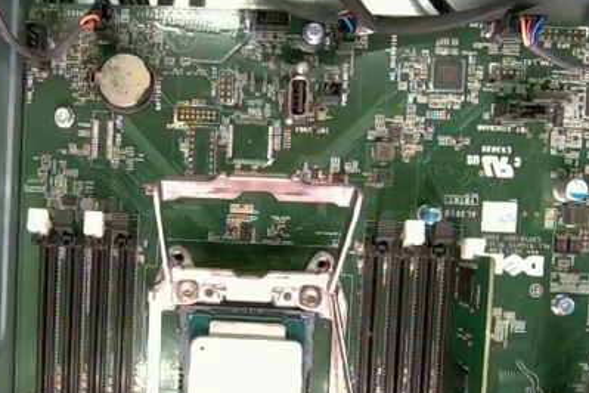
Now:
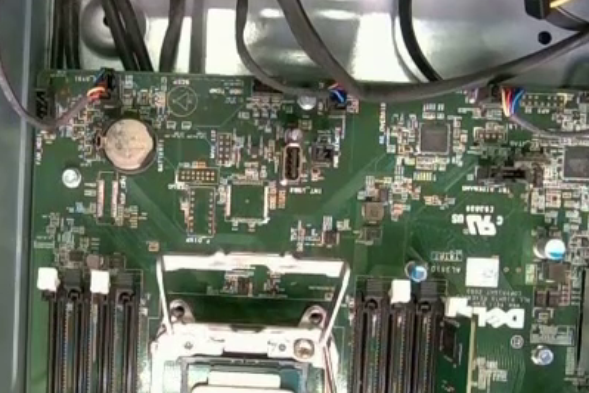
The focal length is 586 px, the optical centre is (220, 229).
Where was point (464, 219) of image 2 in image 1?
[479, 160]
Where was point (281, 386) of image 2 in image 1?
[286, 336]
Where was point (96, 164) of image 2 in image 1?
[90, 103]
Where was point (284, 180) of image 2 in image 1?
[289, 119]
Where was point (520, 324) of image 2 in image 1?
[539, 272]
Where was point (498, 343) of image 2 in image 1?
[516, 292]
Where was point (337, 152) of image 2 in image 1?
[345, 90]
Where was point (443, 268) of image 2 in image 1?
[458, 212]
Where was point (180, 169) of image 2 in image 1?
[179, 107]
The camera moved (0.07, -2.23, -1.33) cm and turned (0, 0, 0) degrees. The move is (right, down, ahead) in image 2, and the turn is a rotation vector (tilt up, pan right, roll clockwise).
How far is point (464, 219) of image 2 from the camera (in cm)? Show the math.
Same point in image 1: (479, 160)
Lens distortion: small
Without the rotation = (479, 160) rotated by (0, 0, 0) degrees = (479, 160)
Shift in y = 160 - 219 = -59 px
Pixels from centre = 160 - 229 = -69 px
Depth = (focal length · move down - pixels from centre · move ahead) / shift = (586 · (-2.23) - (-69) · (-1.33)) / (-59) = (-1306.78 - 91.77) / (-59) = -1398.55 / (-59) = 23.7 cm
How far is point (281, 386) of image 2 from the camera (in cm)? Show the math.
Same point in image 1: (286, 336)
Lens distortion: small
Without the rotation = (286, 336) rotated by (0, 0, 0) degrees = (286, 336)
Shift in y = 336 - 386 = -50 px
Pixels from centre = 336 - 229 = 107 px
Depth = (focal length · move down - pixels from centre · move ahead) / shift = (586 · (-2.23) - 107 · (-1.33)) / (-50) = (-1306.78 - (-142.31)) / (-50) = -1164.47 / (-50) = 23.3 cm
